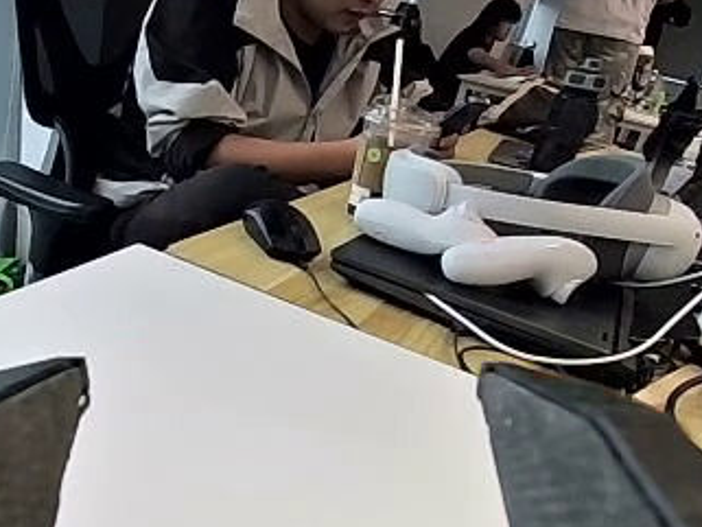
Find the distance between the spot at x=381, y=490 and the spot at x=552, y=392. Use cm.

25.5 cm

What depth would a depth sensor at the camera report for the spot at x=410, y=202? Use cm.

65.7 cm

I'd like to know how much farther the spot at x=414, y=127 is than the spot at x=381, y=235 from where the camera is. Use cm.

15.7 cm

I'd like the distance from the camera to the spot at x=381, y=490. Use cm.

31.7 cm

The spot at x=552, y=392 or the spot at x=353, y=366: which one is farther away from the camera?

the spot at x=353, y=366

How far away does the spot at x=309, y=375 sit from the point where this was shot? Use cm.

40.6 cm

